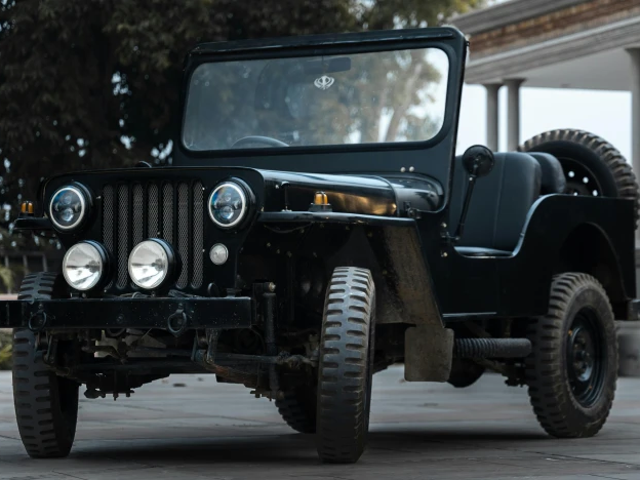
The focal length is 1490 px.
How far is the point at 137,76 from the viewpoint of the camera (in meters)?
21.8

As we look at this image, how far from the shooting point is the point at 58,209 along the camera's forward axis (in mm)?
6603

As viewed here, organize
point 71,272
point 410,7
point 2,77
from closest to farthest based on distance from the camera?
1. point 71,272
2. point 2,77
3. point 410,7

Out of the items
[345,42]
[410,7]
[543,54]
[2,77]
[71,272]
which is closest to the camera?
[71,272]

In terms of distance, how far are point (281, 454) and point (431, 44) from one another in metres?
2.30

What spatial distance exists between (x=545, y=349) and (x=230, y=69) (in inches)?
92.7

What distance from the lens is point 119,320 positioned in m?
6.18

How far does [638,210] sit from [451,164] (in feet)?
6.88

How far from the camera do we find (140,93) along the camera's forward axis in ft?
71.7

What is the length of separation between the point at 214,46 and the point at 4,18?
13.8 m

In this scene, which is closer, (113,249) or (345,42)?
(113,249)

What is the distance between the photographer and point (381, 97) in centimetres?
851

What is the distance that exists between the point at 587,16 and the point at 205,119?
399 inches

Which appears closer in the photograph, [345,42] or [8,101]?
[345,42]

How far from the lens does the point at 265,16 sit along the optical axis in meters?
21.4

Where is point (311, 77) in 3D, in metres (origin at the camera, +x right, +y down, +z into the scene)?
(-0.05, -0.89, 8.12)

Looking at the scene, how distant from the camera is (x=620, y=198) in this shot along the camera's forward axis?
8.94 meters

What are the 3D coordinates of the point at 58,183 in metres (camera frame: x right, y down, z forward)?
(-1.17, -0.26, 6.69)

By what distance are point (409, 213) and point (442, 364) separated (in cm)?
76

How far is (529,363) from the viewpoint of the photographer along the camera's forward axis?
8.11 m

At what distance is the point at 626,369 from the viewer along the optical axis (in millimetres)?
16260

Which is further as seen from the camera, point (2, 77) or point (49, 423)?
point (2, 77)

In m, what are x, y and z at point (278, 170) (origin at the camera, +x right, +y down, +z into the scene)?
(-0.20, -0.34, 7.25)
